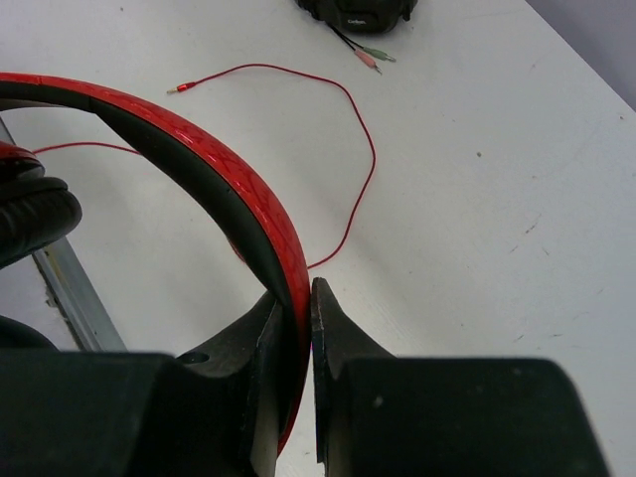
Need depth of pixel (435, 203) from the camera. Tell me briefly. Along the camera's viewing axis, pixel (435, 203) is 47.8 cm out.
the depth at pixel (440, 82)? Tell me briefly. The depth of pixel (440, 82) is 52.1 cm.
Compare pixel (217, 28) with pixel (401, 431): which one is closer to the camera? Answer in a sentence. Of pixel (217, 28) and pixel (401, 431), the one in front from the camera's view is pixel (401, 431).
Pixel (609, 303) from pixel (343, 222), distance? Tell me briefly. Pixel (609, 303) and pixel (343, 222) sit about 32.6 cm from each other.
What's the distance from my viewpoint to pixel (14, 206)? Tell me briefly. Measured from the camera, pixel (14, 206) is 12.4 cm away.
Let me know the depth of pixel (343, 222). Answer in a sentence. In this image, the depth of pixel (343, 222) is roughly 47.0 cm.
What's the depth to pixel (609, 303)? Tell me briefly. The photo places pixel (609, 303) at a depth of 45.0 cm.
